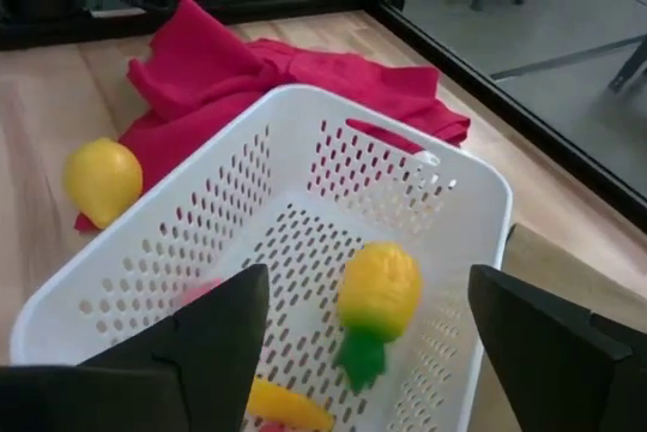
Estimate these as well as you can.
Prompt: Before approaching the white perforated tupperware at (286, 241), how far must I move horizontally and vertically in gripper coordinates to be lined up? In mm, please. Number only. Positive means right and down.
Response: (-49, 53)

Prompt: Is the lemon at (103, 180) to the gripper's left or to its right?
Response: left

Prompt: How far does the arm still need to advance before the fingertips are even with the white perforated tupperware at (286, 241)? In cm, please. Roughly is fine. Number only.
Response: 14

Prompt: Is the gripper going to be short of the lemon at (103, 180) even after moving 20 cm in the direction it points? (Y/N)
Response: N

